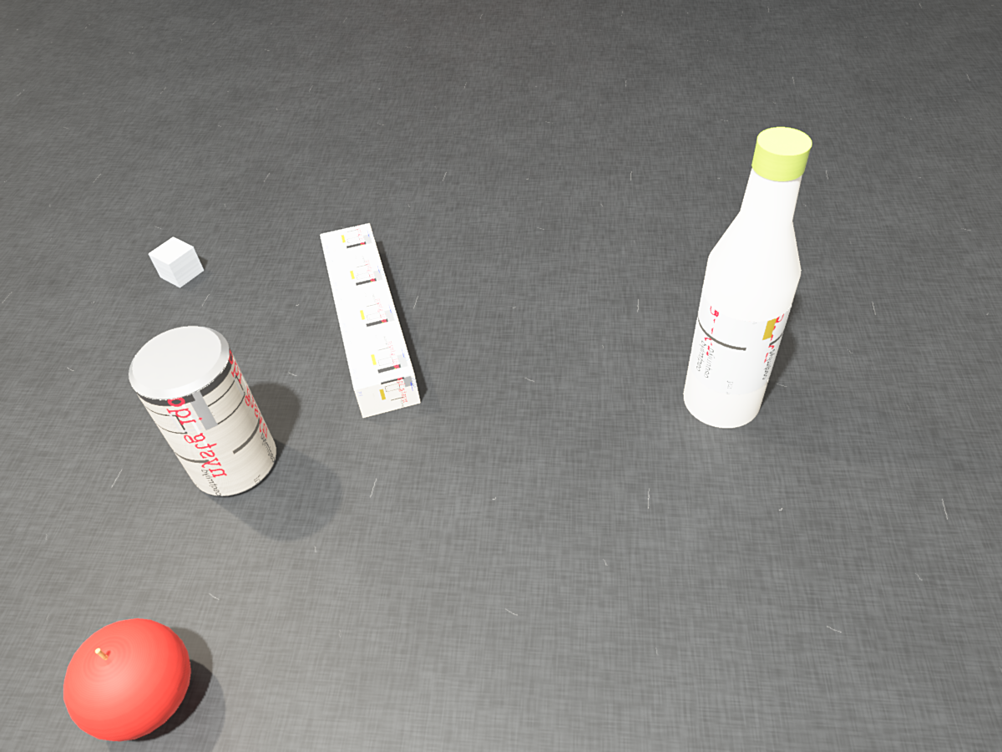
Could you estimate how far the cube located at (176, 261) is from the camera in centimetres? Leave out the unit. 72.7
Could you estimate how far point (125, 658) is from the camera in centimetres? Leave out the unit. 43.2
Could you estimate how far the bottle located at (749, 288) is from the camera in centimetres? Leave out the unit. 48.8
